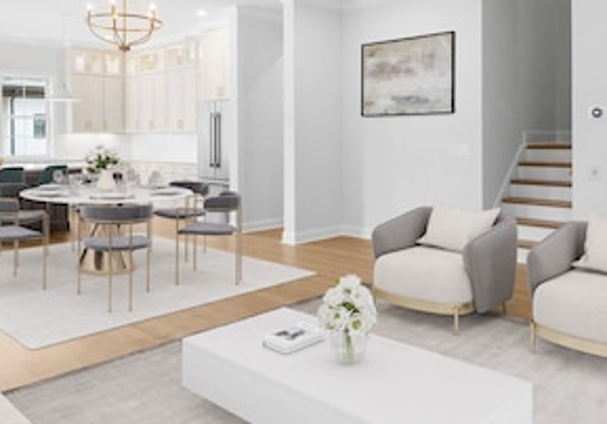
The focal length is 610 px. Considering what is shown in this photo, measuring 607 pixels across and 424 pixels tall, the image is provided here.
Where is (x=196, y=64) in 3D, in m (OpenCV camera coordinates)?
(-1.58, -2.19, 8.70)

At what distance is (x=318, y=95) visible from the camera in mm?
7189

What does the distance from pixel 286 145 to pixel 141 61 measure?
425 centimetres

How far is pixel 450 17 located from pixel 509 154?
5.54 feet

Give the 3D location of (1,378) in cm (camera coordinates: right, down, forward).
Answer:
(-159, 85, 330)

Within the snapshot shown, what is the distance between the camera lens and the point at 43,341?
3.83m

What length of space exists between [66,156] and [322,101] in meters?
5.07

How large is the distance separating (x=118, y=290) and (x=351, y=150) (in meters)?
3.59

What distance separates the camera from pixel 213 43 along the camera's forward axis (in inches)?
323

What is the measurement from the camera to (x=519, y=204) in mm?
6736

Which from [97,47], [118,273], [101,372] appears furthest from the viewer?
[97,47]

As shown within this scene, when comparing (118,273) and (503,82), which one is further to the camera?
(503,82)

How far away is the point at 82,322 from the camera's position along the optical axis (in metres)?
4.18

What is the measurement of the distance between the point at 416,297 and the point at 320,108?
11.8ft

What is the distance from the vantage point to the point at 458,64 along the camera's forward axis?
254 inches

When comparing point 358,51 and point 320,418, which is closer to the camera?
point 320,418

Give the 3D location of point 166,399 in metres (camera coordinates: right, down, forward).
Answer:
(-0.66, 0.89, 3.07)

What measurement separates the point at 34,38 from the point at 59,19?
5.23ft

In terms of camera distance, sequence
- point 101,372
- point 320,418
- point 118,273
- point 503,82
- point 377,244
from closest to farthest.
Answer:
point 320,418
point 101,372
point 377,244
point 118,273
point 503,82

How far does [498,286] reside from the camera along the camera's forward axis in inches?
166

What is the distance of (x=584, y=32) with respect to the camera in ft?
16.3

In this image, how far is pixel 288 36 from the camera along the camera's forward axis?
22.4 ft
